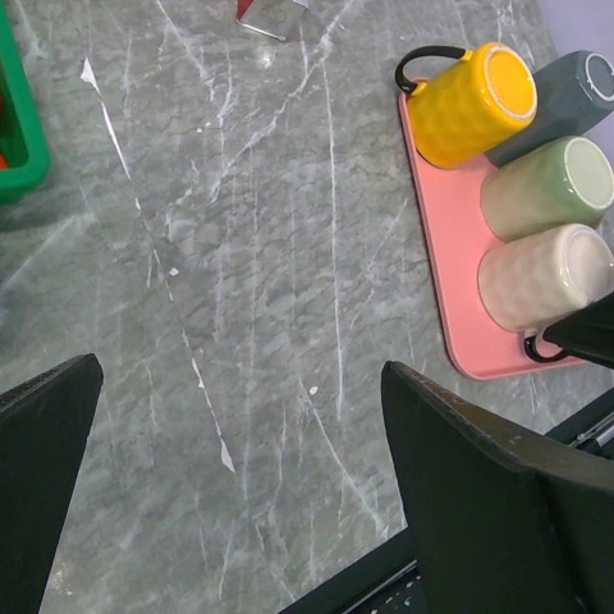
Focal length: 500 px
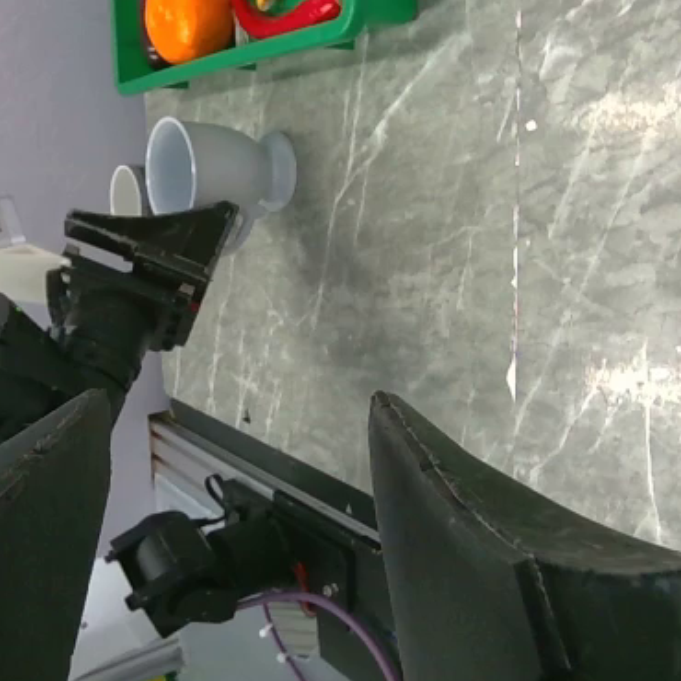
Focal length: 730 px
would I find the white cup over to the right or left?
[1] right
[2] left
[2] left
